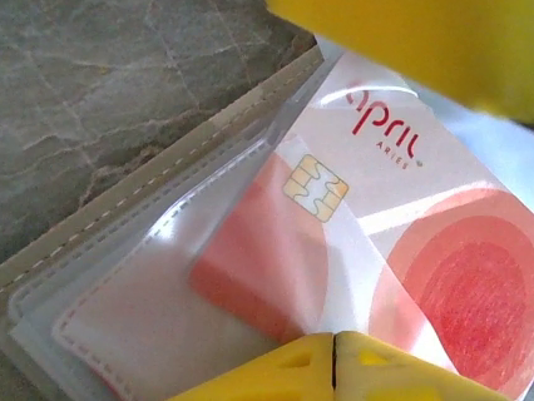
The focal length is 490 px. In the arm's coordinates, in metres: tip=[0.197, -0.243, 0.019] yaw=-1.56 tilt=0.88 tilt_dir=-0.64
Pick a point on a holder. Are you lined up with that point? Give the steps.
Holder: at (54, 252)
Going straight down, the gripper lands at: (309, 352)
Gap right in the image ≈ -0.049 m
Gap up in the image ≈ 0.020 m
Image right, in the arm's axes = (cos(yaw), sin(yaw)) = (cos(-1.56), sin(-1.56)) = (0.011, -1.000)
Image up, in the arm's axes = (-sin(yaw), cos(yaw)) = (1.000, 0.011)
Move = gap right · image right + gap up · image up = -0.049 · (0.011, -1.000) + 0.020 · (1.000, 0.011) = (0.019, 0.049) m
New position = tip + move = (0.197, -0.243) + (0.019, 0.049) = (0.216, -0.194) m
Length of the move = √(0.019² + 0.049²) = 0.053 m
Lined up (within 0.02 m)? 0.053 ≥ 0.02, so no
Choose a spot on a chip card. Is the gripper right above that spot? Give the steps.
Chip card: at (468, 262)
Going straight down, the gripper lands at: (309, 352)
Gap right in the image ≈ 0.028 m
Gap up in the image ≈ 0.019 m
Image right, in the arm's axes = (cos(yaw), sin(yaw)) = (cos(-1.56), sin(-1.56)) = (0.011, -1.000)
Image up, in the arm's axes = (-sin(yaw), cos(yaw)) = (1.000, 0.011)
Move = gap right · image right + gap up · image up = 0.028 · (0.011, -1.000) + 0.019 · (1.000, 0.011) = (0.019, -0.028) m
New position = tip + move = (0.197, -0.243) + (0.019, -0.028) = (0.216, -0.271) m
Length of the move = √(0.019² + (-0.028)²) = 0.034 m
Lined up (within 0.02 m)? 0.034 ≥ 0.02, so no
